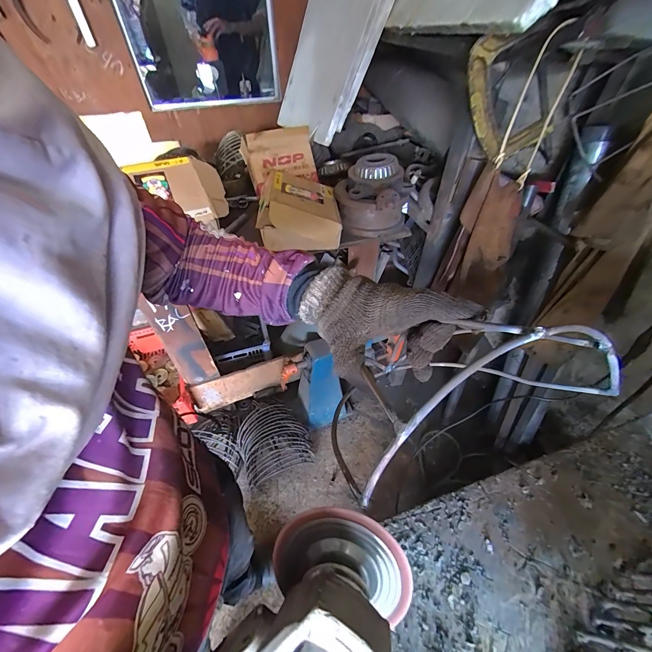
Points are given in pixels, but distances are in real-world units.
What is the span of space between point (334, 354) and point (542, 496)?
0.267 meters

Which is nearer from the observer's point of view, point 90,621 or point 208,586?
point 90,621

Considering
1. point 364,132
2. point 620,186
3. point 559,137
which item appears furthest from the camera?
point 364,132

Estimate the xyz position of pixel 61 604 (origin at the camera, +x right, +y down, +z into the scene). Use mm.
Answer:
(-143, 151, 162)

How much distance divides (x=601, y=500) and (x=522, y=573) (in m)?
0.125

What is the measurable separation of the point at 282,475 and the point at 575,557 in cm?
102.0

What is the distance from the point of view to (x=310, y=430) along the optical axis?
1.255 metres

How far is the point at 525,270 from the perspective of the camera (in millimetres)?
951

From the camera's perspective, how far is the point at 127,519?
0.202 m

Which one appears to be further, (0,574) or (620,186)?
(620,186)

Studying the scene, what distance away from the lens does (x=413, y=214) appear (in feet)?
3.203

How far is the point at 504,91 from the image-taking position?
0.942 metres

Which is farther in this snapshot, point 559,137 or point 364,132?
point 364,132

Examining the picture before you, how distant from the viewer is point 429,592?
26.1 centimetres

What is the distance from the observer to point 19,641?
150mm

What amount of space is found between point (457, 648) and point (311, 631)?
7.64 inches

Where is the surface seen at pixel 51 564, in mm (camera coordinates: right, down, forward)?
(-155, 134, 169)

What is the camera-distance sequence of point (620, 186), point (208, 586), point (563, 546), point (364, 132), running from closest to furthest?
1. point (208, 586)
2. point (563, 546)
3. point (620, 186)
4. point (364, 132)

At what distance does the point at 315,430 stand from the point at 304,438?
122mm

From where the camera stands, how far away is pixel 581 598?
26.3 centimetres

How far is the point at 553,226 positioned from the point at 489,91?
423 millimetres

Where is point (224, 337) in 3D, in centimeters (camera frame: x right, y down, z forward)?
(-46.3, 5.4, 136.9)

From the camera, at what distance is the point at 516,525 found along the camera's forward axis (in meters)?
0.297
